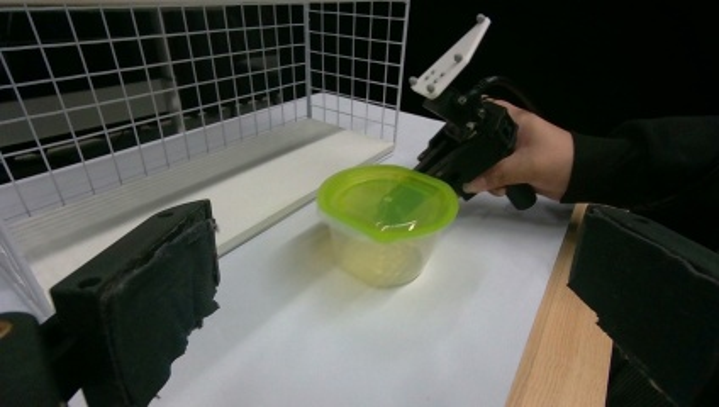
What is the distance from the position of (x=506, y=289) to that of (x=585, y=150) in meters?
0.14

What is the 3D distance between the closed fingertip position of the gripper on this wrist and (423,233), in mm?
140

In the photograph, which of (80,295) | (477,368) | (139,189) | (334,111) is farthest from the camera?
(334,111)

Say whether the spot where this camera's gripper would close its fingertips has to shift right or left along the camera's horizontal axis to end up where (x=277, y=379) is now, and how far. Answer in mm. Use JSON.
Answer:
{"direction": "left", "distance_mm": 58}

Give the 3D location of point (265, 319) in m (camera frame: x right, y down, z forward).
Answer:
(-0.064, 0.079, 0.251)

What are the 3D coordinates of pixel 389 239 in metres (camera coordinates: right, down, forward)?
(0.020, 0.024, 0.246)

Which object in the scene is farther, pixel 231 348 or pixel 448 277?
pixel 448 277

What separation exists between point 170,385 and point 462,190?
0.26m

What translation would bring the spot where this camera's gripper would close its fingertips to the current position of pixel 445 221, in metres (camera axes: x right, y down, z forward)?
(0.050, 0.005, 0.145)

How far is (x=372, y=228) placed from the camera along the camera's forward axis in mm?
253

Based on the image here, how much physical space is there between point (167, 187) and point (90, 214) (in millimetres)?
68

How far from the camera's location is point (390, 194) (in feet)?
1.02

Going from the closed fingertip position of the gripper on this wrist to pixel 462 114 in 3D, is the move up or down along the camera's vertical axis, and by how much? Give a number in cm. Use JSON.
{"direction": "up", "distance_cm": 8.2}

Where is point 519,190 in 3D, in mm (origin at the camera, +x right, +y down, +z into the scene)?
(150, -12, 344)

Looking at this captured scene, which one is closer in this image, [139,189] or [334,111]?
[139,189]

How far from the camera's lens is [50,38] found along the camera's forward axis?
377 mm

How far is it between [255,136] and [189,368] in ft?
1.10

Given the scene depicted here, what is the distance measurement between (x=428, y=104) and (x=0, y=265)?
13.55 inches

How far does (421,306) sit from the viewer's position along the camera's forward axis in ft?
0.88

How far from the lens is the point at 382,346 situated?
23.8 cm

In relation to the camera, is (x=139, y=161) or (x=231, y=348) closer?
(x=231, y=348)

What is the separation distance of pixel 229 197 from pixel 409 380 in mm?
237

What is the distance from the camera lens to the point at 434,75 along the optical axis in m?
0.31

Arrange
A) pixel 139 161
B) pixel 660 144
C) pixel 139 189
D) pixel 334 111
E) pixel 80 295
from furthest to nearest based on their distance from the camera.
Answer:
pixel 334 111, pixel 139 161, pixel 139 189, pixel 660 144, pixel 80 295

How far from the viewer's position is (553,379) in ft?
0.81

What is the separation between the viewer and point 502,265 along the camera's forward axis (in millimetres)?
315

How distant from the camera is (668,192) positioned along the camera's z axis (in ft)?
0.99
